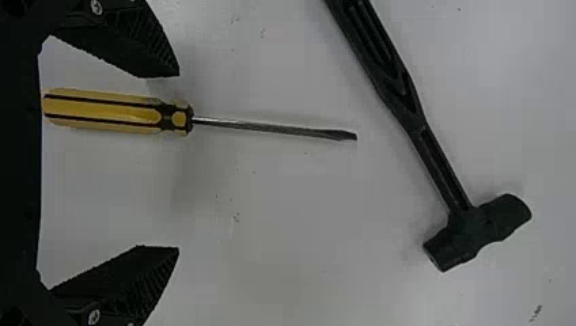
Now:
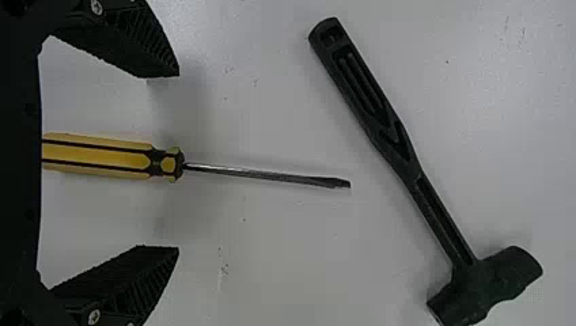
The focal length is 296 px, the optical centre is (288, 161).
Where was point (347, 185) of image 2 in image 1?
[353, 137]
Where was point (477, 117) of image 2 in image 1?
[485, 67]
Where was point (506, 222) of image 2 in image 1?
[503, 171]
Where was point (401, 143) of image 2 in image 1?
[408, 95]
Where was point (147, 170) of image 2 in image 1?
[158, 125]
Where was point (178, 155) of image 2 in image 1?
[188, 109]
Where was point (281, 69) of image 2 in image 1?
[288, 18]
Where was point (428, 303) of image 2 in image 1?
[424, 245]
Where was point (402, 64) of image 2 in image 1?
[413, 11]
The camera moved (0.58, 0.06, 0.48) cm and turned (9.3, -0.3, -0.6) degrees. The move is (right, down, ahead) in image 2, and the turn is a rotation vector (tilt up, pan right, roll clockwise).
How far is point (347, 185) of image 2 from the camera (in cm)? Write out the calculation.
Same point in image 1: (353, 137)
Lens distortion: small
Without the rotation = (353, 137) rotated by (-9.3, 0.3, 0.6) degrees = (355, 186)
Parallax in x = 355 − 347 = 8 px, too small to triangulate
Depth ≈ 18.2 cm
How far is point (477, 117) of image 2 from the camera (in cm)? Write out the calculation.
Same point in image 1: (485, 67)
Lens distortion: small
Without the rotation = (485, 67) rotated by (-9.3, 0.3, 0.6) degrees = (481, 119)
Parallax in x = 481 − 477 = 4 px, too small to triangulate
Depth ≈ 19.5 cm
